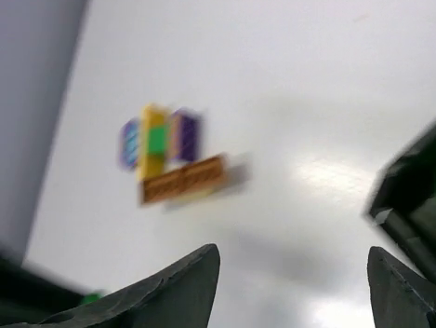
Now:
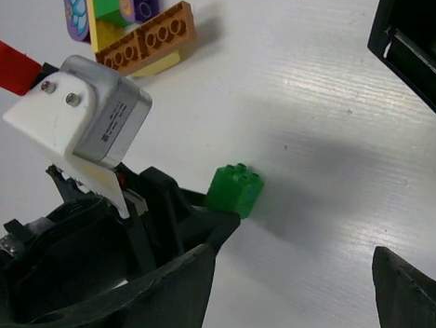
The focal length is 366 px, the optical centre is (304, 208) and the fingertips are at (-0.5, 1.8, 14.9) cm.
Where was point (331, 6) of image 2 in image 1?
[335, 171]
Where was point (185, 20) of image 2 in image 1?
[220, 167]
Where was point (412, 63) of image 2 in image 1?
[401, 232]
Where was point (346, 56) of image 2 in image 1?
[346, 211]
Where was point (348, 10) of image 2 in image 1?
[348, 177]
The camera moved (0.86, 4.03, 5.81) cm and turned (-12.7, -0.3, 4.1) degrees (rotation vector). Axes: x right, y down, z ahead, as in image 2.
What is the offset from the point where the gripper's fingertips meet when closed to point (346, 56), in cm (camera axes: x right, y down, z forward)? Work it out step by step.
Same point in image 1: (346, 211)
Lens distortion: small
Without the rotation = (346, 211) rotated by (12.7, 0.3, -4.1) degrees = (346, 126)
Shift in y = 126 - 56 = 70 px
Pixels from centre = 126 - 208 = -82 px
Depth = (focal length × move down - pixels from centre × move ahead) / shift = (366 × 4.03 - (-82) × 5.81) / 70 = (1474.98 - (-476.42)) / 70 = 1951.4 / 70 = 27.9 cm
Right of the camera = (x - centre x) × depth / focal length = (346 - 304) × 27.9 / 366 = 3.2 cm
Down from the camera = (y - centre y) × depth / focal length = (56 - 208) × 27.9 / 366 = -11.6 cm
Offset = (right, down, depth) - fingertips = (3.2, -11.6, 27.9) - (-0.5, 1.8, 14.9) = (3.7, -13.4, 13.0) cm
Between the fingers? no
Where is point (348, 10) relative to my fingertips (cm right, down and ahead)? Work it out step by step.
Same point in image 1: (348, 177)
Lens distortion: small
Without the rotation = (348, 177) rotated by (12.7, 0.3, -4.1) degrees = (347, 89)
Shift in y = 89 - 10 = 79 px
Pixels from centre = 89 - 208 = -119 px
Depth = (focal length × move down - pixels from centre × move ahead) / shift = (366 × 4.03 - (-119) × 5.81) / 79 = (1474.98 - (-691.39)) / 79 = 2166.37 / 79 = 27.4 cm
Right of the camera = (x - centre x) × depth / focal length = (348 - 304) × 27.4 / 366 = 3.3 cm
Down from the camera = (y - centre y) × depth / focal length = (10 - 208) × 27.4 / 366 = -14.8 cm
Offset = (right, down, depth) - fingertips = (3.3, -14.8, 27.4) - (-0.5, 1.8, 14.9) = (3.8, -16.6, 12.5) cm
Between the fingers? no
